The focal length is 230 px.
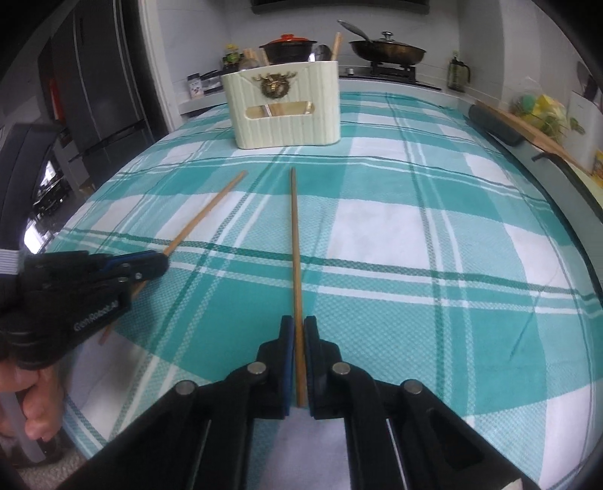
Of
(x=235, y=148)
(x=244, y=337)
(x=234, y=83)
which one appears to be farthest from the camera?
(x=235, y=148)

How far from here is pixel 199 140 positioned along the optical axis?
15.71 inches

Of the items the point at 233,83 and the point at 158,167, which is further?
the point at 158,167

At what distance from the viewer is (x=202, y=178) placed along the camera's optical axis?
10.59 inches

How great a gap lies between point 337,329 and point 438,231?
4.79 inches

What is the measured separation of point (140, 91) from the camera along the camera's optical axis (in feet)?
1.892

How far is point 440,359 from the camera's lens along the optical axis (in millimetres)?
102

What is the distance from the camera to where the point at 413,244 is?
161 mm

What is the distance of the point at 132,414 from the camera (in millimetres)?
90

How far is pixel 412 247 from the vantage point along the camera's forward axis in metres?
0.159

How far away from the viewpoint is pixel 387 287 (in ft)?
0.456

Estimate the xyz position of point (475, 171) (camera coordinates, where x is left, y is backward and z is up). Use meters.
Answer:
(-0.245, -0.233, 0.124)

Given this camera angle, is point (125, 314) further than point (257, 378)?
Yes

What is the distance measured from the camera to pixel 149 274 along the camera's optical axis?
14.9 centimetres

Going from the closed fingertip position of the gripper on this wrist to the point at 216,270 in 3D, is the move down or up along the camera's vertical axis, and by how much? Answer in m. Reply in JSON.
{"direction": "up", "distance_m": 0.029}

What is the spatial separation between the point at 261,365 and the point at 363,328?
0.068m

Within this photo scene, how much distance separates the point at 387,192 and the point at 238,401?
21.2 cm

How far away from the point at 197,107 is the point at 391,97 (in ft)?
2.289

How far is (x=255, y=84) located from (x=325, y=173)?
0.525 feet

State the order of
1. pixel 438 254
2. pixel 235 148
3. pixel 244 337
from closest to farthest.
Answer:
pixel 244 337
pixel 438 254
pixel 235 148

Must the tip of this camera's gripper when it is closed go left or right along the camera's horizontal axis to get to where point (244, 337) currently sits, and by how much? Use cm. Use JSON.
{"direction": "left", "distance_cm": 3.2}

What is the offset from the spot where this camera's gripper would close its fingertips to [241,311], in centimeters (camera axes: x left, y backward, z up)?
(3.6, -0.9, 0.5)

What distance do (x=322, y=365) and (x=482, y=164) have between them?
37.2 cm

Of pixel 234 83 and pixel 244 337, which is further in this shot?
pixel 234 83

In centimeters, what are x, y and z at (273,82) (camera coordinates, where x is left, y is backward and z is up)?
(3.1, -23.0, 22.7)

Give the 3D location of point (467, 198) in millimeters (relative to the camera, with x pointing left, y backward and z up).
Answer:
(-183, -194, 67)

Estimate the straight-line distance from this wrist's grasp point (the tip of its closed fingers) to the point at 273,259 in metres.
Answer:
0.054
